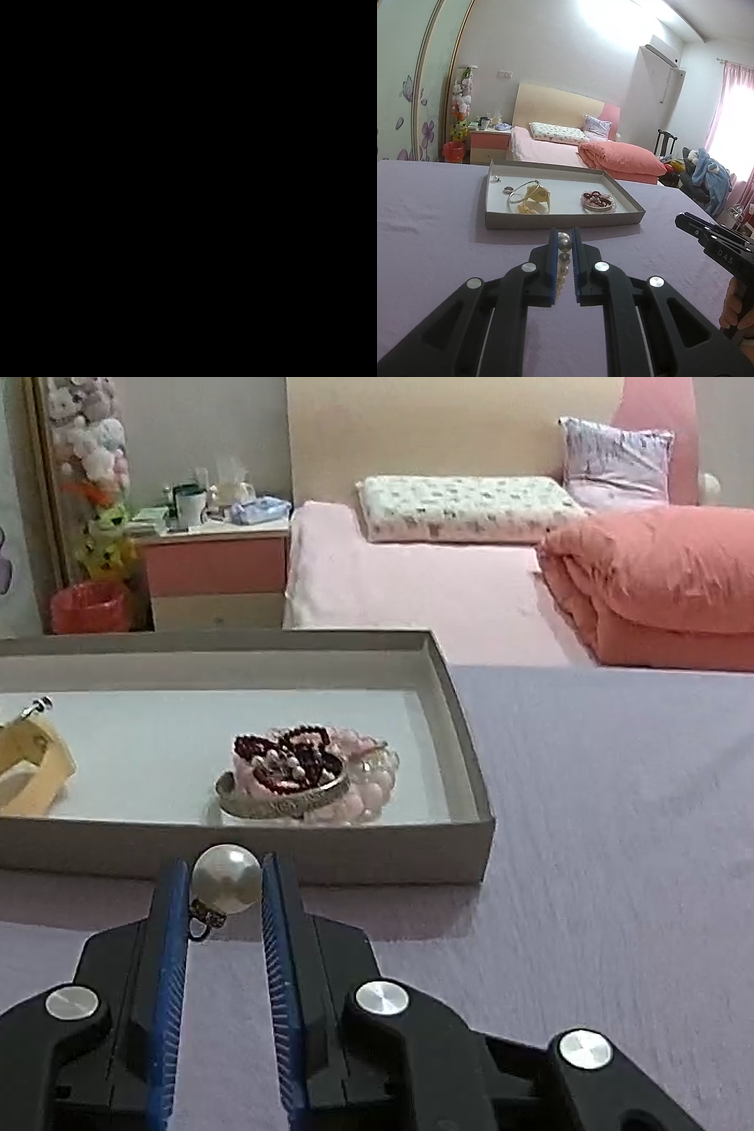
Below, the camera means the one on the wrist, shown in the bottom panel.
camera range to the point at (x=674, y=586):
108.6 centimetres
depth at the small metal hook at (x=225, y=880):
12.1 centimetres
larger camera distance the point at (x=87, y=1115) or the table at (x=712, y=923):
the table at (x=712, y=923)
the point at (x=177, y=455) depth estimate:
203.7 centimetres
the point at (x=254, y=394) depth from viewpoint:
195.7 centimetres
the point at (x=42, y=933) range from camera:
24.9 centimetres
